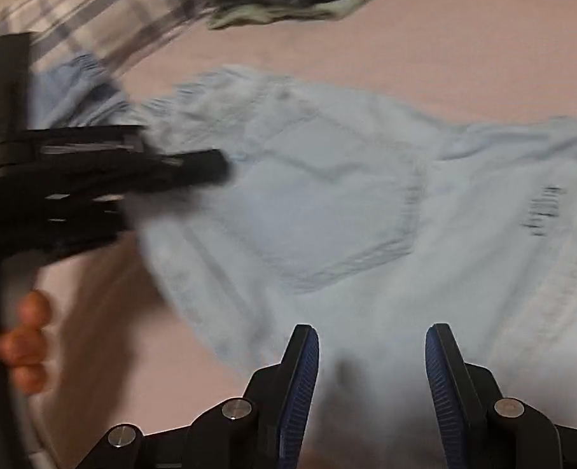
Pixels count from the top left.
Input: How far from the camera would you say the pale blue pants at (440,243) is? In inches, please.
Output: 6.9
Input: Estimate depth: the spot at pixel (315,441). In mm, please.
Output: 144
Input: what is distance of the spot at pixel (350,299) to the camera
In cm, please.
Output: 17.5
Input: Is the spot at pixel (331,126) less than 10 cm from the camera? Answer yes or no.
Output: No
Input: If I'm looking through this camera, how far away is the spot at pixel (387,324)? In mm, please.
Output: 162
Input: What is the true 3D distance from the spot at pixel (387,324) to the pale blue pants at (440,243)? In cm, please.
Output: 4.8
